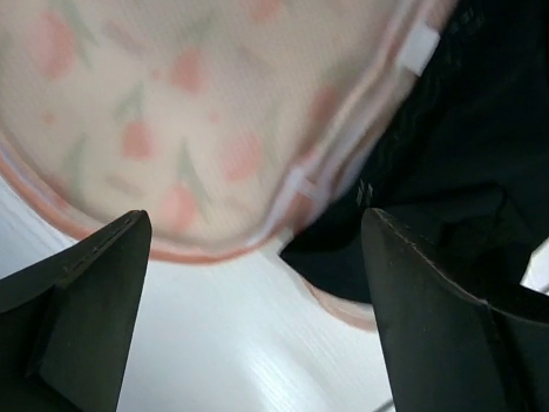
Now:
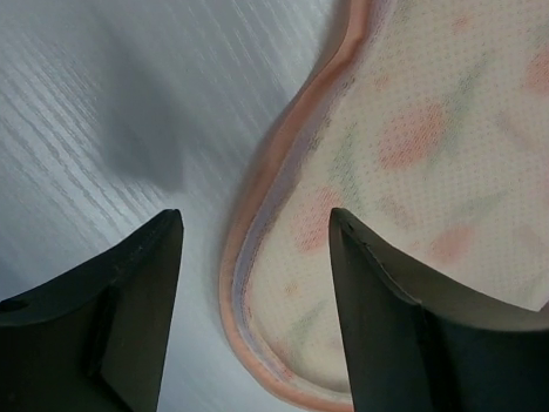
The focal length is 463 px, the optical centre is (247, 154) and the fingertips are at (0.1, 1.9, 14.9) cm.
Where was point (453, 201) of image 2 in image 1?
[170, 22]
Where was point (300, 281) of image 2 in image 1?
[55, 110]
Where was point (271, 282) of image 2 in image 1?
[24, 107]
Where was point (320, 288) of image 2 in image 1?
[78, 121]
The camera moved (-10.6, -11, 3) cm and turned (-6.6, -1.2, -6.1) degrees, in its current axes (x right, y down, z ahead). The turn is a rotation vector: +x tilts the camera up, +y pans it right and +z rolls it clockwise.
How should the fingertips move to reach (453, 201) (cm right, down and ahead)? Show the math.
In image 1: (170, 22)
Lens distortion: small
Corrected for the turn = (170, 22) rotated by (6.6, 1.2, 6.1) degrees = (195, -45)
Disparity in x = 195 - 453 = -258 px
Pixels from centre = 195 - 247 = -52 px
Depth = (focal length * move right - pixels from centre * move ahead) / disparity = (463 * (-10.6) - (-52) * 3) / (-258) = (-4907.8 - (-156)) / (-258) = -4751.8 / (-258) = 18.4 cm
Right of the camera = (x - centre x) * depth / focal length = (453 - 247) * 18.4 / 463 = 8.2 cm
Down from the camera = (y - centre y) * depth / focal length = (201 - 154) * 18.4 / 463 = 1.9 cm
Offset = (right, down, depth) - fingertips = (8.2, 1.9, 18.4) - (0.1, 1.9, 14.9) = (8.1, 0.0, 3.5) cm
If I closed now, would that point be between the fingertips? no
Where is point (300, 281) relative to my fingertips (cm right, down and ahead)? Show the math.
In image 1: (55, 110)
Lens distortion: small
Corrected for the turn = (55, 110) rotated by (6.6, 1.2, 6.1) degrees = (71, 36)
Disparity in y = 36 - 281 = -245 px
Pixels from centre = 36 - 154 = -118 px
Depth = (focal length * move down - pixels from centre * move ahead) / disparity = (463 * (-11) - (-118) * 3) / (-245) = (-5093 - (-354)) / (-245) = -4739 / (-245) = 19.3 cm
Right of the camera = (x - centre x) * depth / focal length = (300 - 247) * 19.3 / 463 = 2.2 cm
Down from the camera = (y - centre y) * depth / focal length = (281 - 154) * 19.3 / 463 = 5.3 cm
Offset = (right, down, depth) - fingertips = (2.2, 5.3, 19.3) - (0.1, 1.9, 14.9) = (2.1, 3.4, 4.4) cm
If I closed now, would that point be between the fingertips? no
